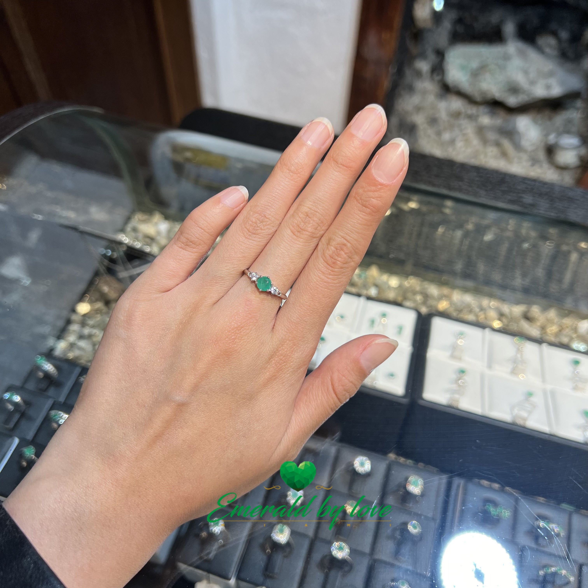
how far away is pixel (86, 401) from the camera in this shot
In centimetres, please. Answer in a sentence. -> Pixel (86, 401) sits 20.1 cm from the camera.
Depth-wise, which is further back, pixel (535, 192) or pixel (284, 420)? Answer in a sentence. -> Ranking pixel (535, 192) and pixel (284, 420) by depth, the farther comes out as pixel (535, 192).
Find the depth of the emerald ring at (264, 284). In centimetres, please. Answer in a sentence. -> The emerald ring at (264, 284) appears at a camera distance of 20.5 cm.
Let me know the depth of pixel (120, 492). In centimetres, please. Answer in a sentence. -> Looking through the camera, pixel (120, 492) is about 18.6 cm away.
